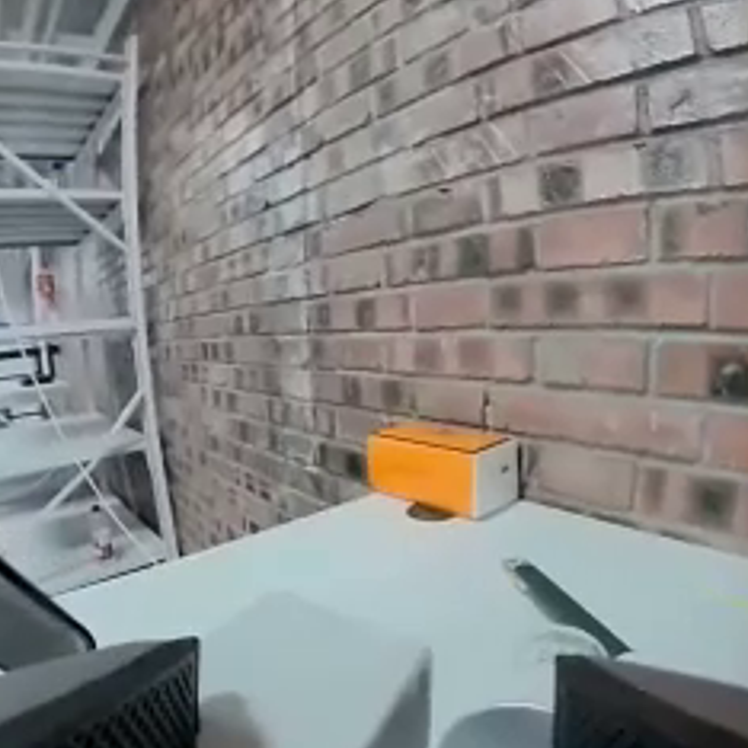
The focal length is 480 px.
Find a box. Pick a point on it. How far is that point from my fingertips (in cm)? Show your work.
Where the fingertips would meet: at (341, 651), depth: about 10.7 cm
Box: at (461, 471), depth: about 48.7 cm
Ahead = object depth - fingertip depth = 48.7 - 10.7 = 38.0 cm
Right of the fingertips: about 10.0 cm
Down from the fingertips: about -0.4 cm
Straight-line distance = sqrt(ahead^2 + right^2 + down^2) = sqrt(38.0^2 + 10.0^2 + (-0.4)^2) = 39.3 cm
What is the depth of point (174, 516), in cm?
167.3
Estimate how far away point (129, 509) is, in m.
2.152
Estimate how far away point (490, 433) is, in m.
0.559
